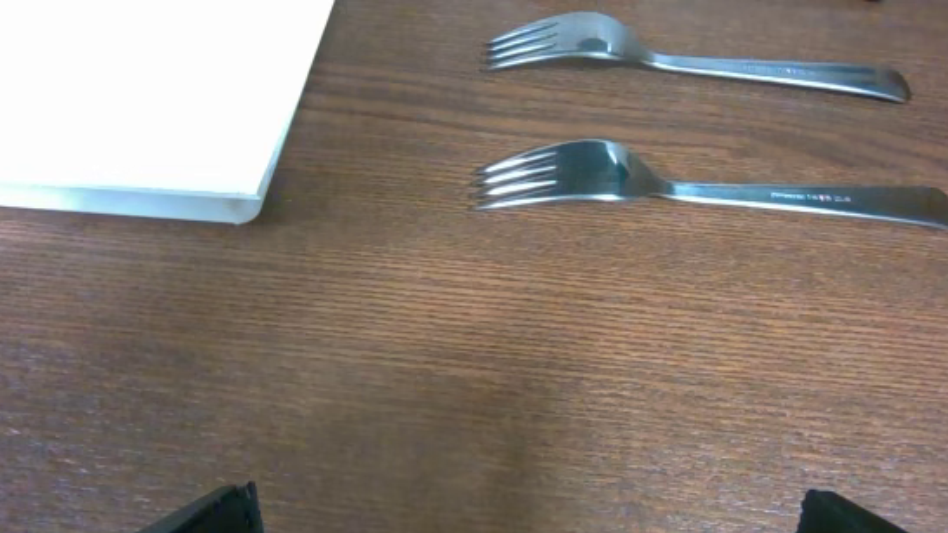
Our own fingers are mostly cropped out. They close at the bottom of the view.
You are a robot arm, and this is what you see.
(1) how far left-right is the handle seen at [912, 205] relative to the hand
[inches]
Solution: Roughly 6.1 in right.
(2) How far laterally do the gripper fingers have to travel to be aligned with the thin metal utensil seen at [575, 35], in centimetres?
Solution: It comes to 2.2 cm right.
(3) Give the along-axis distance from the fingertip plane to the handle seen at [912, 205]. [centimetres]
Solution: Approx. 14.8 cm.
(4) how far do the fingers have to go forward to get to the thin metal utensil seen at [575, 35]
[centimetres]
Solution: Close to 20.6 cm.
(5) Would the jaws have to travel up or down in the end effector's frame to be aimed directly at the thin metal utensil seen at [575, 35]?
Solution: Go up.
